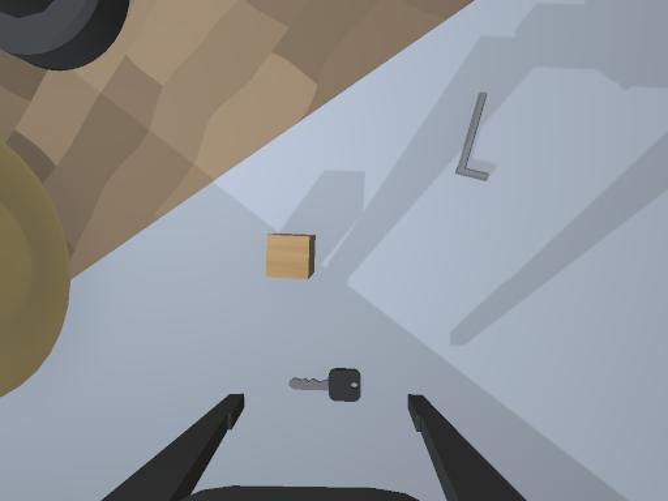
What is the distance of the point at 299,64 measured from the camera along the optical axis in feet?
0.564

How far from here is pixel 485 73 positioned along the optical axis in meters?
0.164

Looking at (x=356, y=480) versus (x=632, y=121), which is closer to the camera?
(x=632, y=121)

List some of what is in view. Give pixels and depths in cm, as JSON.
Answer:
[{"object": "cube", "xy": [290, 256], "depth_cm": 15.8}, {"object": "hex key", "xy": [470, 142], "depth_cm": 16.4}]

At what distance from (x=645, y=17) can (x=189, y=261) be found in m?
0.274

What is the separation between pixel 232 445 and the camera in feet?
0.637

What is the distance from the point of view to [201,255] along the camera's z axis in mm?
185

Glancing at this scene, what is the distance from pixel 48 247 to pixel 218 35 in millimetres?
154

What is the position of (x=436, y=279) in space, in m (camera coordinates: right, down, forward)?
(0.058, 0.017, 0.175)

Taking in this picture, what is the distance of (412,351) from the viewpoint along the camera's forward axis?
0.180 m

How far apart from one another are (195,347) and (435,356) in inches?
5.66

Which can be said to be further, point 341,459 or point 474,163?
point 341,459

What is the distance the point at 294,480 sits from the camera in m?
0.193

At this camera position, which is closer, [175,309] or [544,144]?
[544,144]

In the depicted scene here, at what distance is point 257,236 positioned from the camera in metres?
0.181

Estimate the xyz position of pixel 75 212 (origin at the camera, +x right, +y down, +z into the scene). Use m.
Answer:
(-0.158, -0.023, 0.190)

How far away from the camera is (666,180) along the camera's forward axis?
0.162 meters

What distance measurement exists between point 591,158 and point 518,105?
48 millimetres
